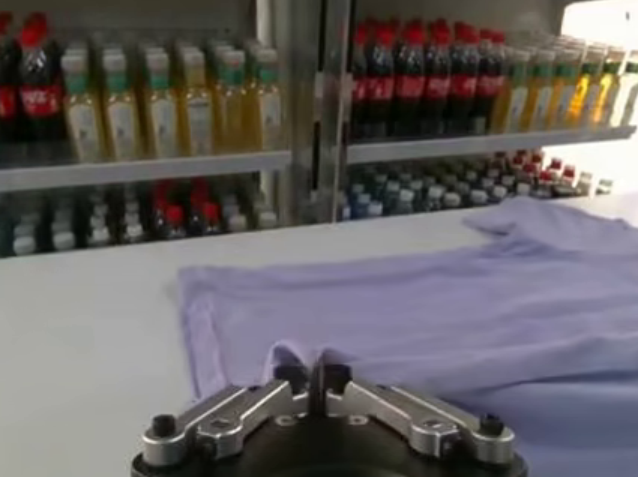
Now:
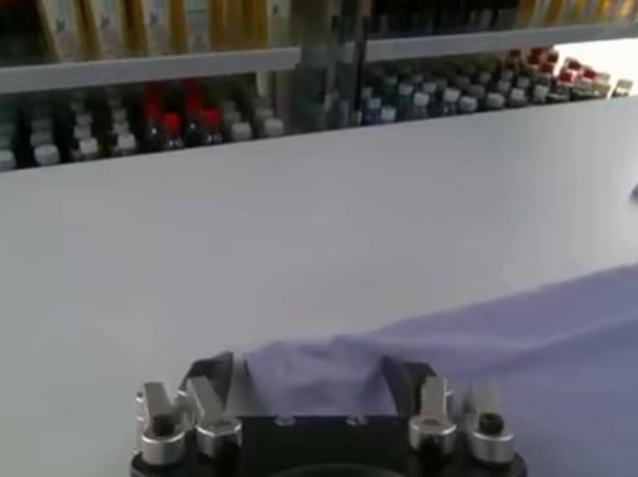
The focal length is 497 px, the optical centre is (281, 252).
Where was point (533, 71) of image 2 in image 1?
[517, 170]
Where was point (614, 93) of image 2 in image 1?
[597, 191]
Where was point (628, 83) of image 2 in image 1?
[609, 182]
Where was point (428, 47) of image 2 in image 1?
[409, 150]
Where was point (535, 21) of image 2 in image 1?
[509, 128]
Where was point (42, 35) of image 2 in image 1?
[68, 142]
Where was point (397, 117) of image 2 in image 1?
[383, 211]
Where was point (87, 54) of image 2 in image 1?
[105, 157]
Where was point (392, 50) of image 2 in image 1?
[378, 152]
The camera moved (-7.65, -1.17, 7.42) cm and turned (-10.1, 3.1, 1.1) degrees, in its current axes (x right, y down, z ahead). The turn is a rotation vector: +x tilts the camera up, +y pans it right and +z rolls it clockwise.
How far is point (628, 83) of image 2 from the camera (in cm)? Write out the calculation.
Same point in image 1: (609, 182)
Lens distortion: small
Without the rotation = (609, 182) rotated by (10.1, -3.1, -1.1) degrees = (582, 87)
Parallax in x = 582 - 628 = -46 px
Pixels from centre = 582 - 281 = 301 px
Depth = (focal length × move right - pixels from centre × move ahead) / parallax = (497 × (-7.65) - 301 × 7.42) / (-46) = (-3802.05 - 2233.42) / (-46) = -6035.47 / (-46) = 131.2 cm
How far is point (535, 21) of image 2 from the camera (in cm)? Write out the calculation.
Same point in image 1: (509, 128)
Lens distortion: small
Without the rotation = (509, 128) rotated by (10.1, -3.1, -1.1) degrees = (487, 29)
Parallax in x = 487 - 535 = -48 px
Pixels from centre = 487 - 281 = 206 px
Depth = (focal length × move right - pixels from centre × move ahead) / parallax = (497 × (-7.65) - 206 × 7.42) / (-48) = (-3802.05 - 1528.52) / (-48) = -5330.57 / (-48) = 111.1 cm
